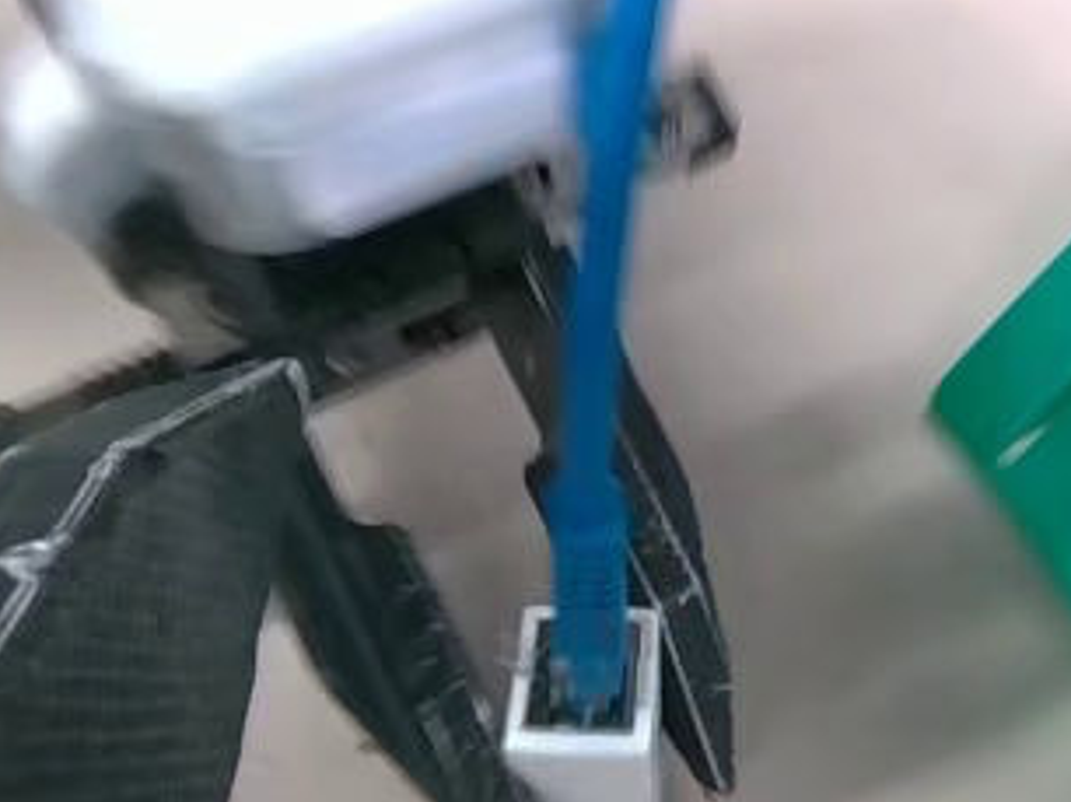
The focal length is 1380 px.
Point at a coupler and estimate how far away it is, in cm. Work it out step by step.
Location: (582, 768)
Endpoints: (502, 747), (656, 747)
Size in the image = 656 - 502 = 154 px
Real size: about 1.7 cm
Depth = focal length * real size / size in the image = 1380 * 1.7 / 154 = 15.2 cm
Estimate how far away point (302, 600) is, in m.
0.156
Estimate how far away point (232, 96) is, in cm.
11.5
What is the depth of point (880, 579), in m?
0.215
